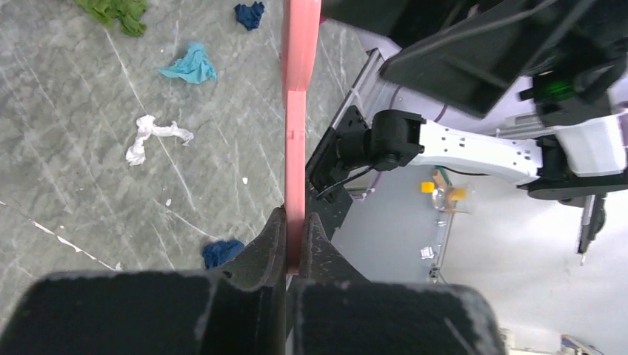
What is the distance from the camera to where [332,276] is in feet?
0.252

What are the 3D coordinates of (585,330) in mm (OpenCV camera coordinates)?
(1217, 675, 1415)

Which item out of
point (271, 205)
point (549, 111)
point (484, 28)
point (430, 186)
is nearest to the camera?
point (484, 28)

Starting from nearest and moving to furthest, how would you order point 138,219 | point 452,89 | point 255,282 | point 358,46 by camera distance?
point 255,282
point 452,89
point 138,219
point 358,46

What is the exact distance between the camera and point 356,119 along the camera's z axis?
0.630m

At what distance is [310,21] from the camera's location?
0.341 ft

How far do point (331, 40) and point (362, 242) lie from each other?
0.389m

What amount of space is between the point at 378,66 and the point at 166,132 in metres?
0.517

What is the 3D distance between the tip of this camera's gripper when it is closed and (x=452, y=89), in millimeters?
121

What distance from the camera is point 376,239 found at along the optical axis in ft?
2.148

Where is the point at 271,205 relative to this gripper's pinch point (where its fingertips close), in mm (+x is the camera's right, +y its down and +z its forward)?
(-54, 20, 312)

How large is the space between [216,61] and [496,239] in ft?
4.250

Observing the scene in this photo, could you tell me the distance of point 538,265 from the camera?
1282mm

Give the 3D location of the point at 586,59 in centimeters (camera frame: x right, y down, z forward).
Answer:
(22.2, -9.8, 25.7)

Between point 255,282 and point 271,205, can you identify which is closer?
point 255,282

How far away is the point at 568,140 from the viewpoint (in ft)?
1.279

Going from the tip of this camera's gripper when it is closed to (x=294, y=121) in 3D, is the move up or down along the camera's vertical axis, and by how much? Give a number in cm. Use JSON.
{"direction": "up", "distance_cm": 4.2}

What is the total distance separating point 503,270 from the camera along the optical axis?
1382mm

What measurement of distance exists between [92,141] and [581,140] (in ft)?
1.782

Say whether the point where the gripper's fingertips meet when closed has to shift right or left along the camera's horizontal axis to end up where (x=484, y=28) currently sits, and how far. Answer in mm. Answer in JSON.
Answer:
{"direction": "right", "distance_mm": 95}

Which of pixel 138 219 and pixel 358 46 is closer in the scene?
pixel 138 219

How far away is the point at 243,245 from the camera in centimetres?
40.6

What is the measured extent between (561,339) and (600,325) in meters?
0.210

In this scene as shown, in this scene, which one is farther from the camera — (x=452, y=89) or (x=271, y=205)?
(x=271, y=205)

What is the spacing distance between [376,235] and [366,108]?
265 millimetres

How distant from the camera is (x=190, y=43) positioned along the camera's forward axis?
0.361m

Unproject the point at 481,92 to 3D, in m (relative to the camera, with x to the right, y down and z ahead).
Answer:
(0.103, -0.053, 0.193)
